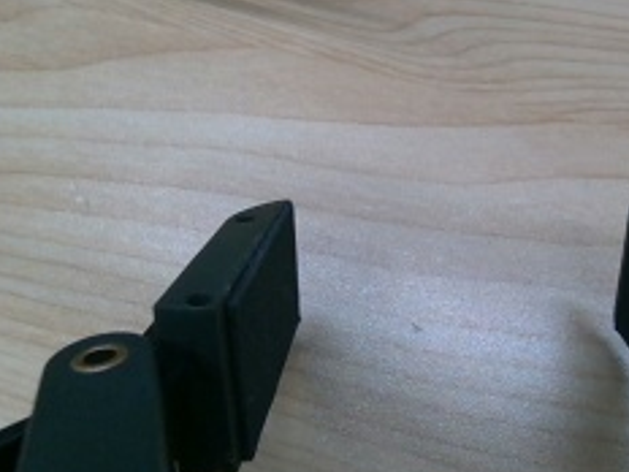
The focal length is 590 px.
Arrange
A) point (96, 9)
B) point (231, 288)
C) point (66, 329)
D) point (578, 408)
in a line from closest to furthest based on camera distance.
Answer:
point (231, 288)
point (578, 408)
point (66, 329)
point (96, 9)

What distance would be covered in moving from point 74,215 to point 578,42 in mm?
126

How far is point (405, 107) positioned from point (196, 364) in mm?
87

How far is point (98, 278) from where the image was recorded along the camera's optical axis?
0.407 ft

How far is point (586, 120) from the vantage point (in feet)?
0.425

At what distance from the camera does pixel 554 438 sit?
0.097 metres

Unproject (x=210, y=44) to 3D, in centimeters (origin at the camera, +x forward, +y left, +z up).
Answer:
(15.5, 2.6, 4.9)

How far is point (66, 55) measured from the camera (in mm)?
158

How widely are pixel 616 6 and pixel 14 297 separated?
0.159 meters

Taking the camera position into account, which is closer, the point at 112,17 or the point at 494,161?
the point at 494,161

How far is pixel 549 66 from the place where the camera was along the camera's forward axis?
0.457 feet

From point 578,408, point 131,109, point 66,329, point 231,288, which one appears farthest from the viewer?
point 131,109

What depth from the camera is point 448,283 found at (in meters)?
0.113

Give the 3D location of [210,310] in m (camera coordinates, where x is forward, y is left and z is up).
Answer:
(0.069, 0.011, -0.008)

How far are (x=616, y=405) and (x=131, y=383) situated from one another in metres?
0.080

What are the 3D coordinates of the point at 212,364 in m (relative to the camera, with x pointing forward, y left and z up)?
(0.071, 0.011, -0.015)

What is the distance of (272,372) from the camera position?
3.33 inches

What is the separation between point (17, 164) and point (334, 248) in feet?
0.243

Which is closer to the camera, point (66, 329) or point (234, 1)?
point (66, 329)

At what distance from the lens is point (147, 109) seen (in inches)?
5.72

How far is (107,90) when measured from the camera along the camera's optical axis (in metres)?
0.150

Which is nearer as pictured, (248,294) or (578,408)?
(248,294)
